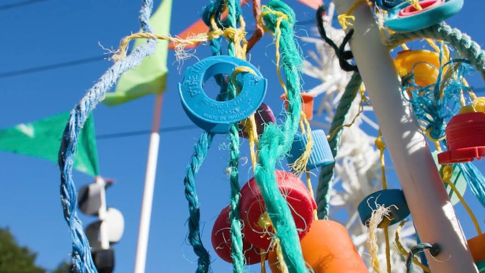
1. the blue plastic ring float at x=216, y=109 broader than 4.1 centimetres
Yes
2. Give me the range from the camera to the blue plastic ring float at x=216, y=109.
Approx. 54.1 centimetres
